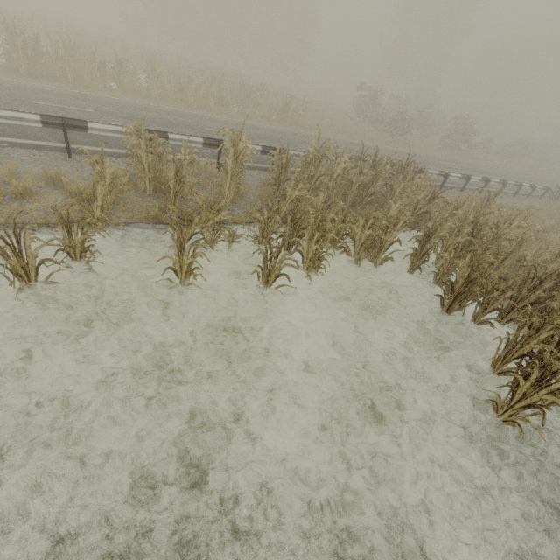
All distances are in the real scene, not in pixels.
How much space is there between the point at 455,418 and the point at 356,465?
2071 millimetres

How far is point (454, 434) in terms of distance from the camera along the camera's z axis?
4516 millimetres

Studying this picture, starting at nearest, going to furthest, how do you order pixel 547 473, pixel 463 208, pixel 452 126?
pixel 547 473 → pixel 463 208 → pixel 452 126

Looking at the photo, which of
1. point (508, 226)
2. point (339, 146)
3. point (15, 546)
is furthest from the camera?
point (339, 146)

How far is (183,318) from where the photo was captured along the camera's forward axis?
17.4ft

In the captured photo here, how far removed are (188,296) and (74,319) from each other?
1.93 m

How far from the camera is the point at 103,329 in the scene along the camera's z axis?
15.5 ft

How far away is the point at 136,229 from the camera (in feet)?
20.6

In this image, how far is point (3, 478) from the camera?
120 inches

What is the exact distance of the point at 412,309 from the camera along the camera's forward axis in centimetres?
688

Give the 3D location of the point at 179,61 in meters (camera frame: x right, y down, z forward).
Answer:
(-8.82, -19.21, 24.64)

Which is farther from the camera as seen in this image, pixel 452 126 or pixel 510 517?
pixel 452 126

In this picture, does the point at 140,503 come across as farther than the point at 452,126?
No

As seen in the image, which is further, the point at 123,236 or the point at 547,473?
the point at 123,236

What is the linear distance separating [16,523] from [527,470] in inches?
258

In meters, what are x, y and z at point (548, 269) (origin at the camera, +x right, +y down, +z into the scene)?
(6.29, -0.26, 6.56)

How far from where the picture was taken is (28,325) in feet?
14.6

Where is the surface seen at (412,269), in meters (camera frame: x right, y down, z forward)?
(3.66, -0.30, 7.74)

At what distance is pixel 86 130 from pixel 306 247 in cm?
678

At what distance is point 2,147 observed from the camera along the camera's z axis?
7027mm

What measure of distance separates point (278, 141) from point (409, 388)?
12.5m

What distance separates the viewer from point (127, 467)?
3.37 metres

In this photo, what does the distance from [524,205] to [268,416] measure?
689 inches
